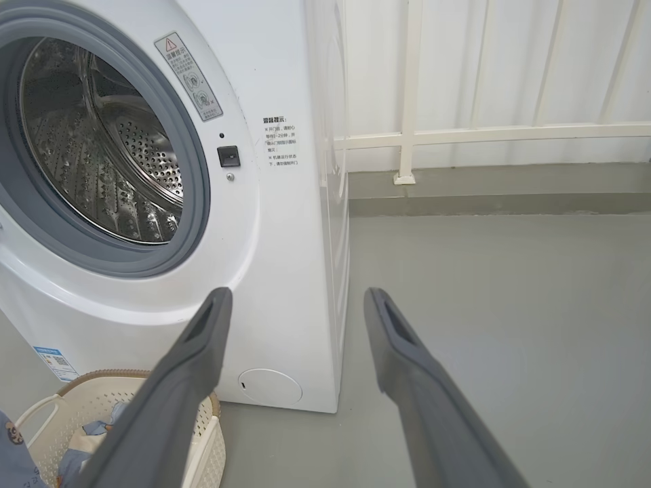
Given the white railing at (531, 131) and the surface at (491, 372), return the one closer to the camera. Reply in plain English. For the white railing at (531, 131) versus the surface at (491, 372), closer to the camera is the surface at (491, 372).
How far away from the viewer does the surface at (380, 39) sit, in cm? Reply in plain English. The distance between the lens and the surface at (380, 39) is 93.2 cm.
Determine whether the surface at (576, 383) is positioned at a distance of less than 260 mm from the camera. No
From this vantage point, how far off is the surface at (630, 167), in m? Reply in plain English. From the viewpoint of this photo, the surface at (630, 167) is 1.092 m away.
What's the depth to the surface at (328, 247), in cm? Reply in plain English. The depth of the surface at (328, 247) is 38.9 cm.
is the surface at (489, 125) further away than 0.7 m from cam Yes
